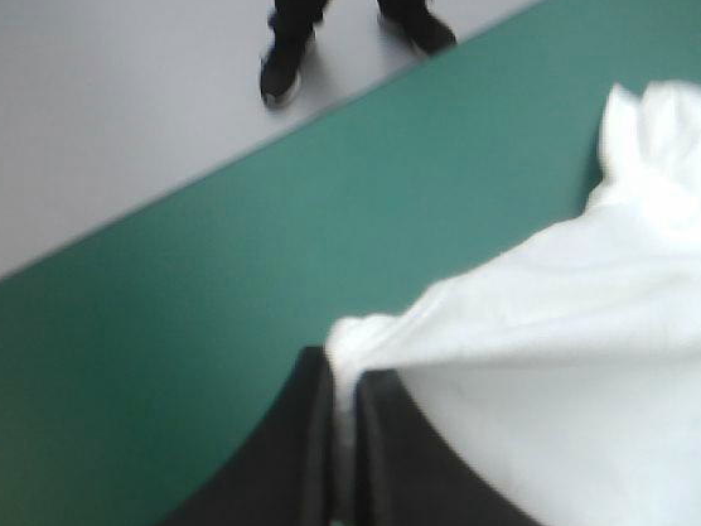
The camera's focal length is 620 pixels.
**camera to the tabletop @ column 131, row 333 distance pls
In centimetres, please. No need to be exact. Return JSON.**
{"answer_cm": 54}

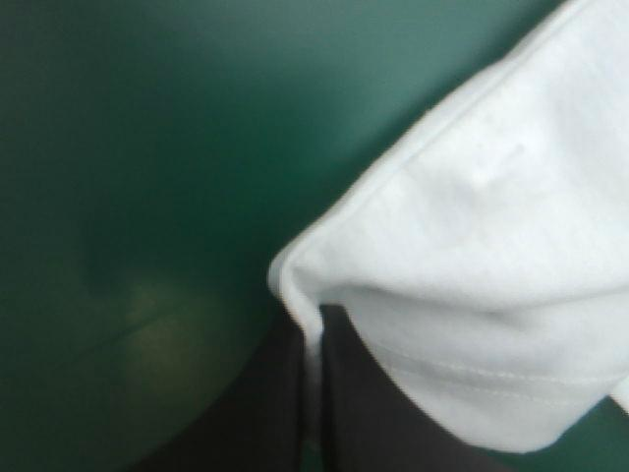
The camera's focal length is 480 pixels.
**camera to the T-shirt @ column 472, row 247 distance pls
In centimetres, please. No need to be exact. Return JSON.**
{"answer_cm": 11}

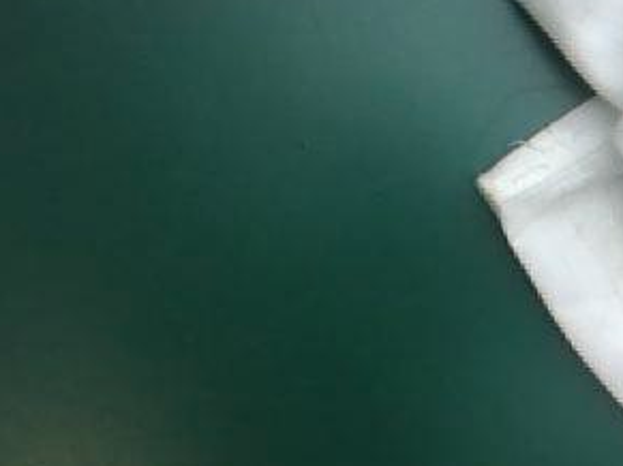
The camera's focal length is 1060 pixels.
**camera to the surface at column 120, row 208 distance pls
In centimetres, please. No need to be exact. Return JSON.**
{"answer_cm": 26}

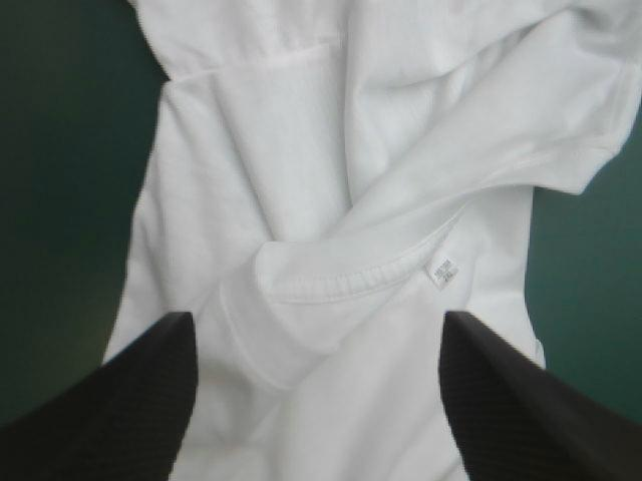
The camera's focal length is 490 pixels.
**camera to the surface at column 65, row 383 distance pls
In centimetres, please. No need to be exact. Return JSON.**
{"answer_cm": 25}

